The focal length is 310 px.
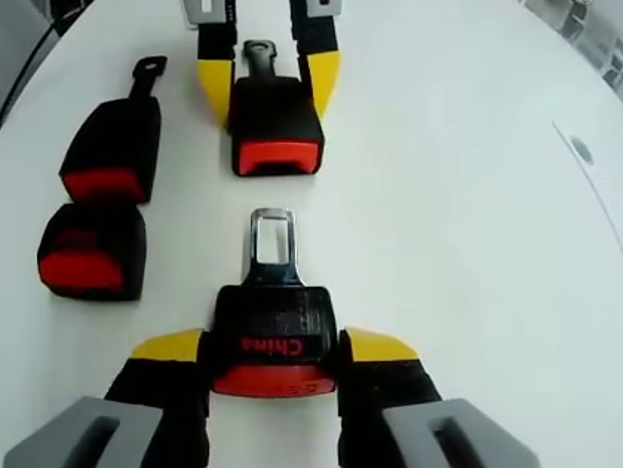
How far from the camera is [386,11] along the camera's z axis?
35.9 cm

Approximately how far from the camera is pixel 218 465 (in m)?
0.108

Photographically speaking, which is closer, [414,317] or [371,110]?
[414,317]

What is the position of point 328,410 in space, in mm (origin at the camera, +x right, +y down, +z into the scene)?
(11, 81, 130)

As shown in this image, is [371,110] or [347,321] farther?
[371,110]

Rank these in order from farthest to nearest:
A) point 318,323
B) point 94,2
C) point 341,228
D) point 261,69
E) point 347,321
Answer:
1. point 94,2
2. point 261,69
3. point 341,228
4. point 347,321
5. point 318,323

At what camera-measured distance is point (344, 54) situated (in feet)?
0.916

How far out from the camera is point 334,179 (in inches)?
7.71

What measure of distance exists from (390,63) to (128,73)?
0.257 m

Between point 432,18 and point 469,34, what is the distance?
0.068 metres

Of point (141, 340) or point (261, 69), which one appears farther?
point (261, 69)

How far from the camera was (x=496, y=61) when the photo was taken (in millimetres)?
359

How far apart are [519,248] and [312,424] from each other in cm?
18.1

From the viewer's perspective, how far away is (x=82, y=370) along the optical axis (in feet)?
0.370

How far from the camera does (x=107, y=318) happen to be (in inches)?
5.07

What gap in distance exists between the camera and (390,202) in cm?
19.4

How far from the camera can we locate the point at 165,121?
197 millimetres

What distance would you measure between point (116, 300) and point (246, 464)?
97 mm

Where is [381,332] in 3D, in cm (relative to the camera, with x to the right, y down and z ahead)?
(3.7, 4.9, 15.3)

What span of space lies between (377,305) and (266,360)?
0.071 meters

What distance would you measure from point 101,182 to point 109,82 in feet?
0.483

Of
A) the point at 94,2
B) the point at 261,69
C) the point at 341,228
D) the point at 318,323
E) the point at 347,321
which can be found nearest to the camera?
the point at 318,323

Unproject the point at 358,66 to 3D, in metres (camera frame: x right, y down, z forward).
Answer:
(0.050, -0.158, 0.272)
